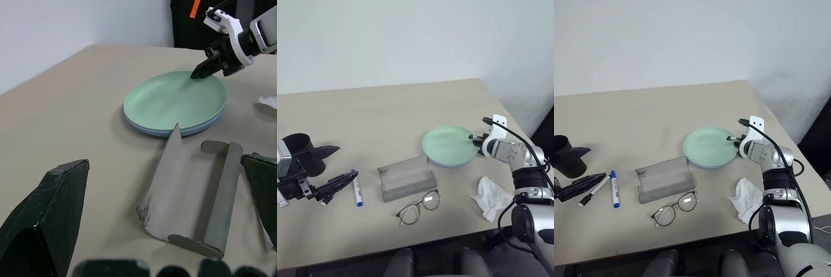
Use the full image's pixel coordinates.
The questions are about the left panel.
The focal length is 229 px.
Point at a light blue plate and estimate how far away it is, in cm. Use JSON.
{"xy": [153, 130], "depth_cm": 37.2}
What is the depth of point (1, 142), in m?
0.433
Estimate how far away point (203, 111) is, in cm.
40.1
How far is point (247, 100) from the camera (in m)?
0.419
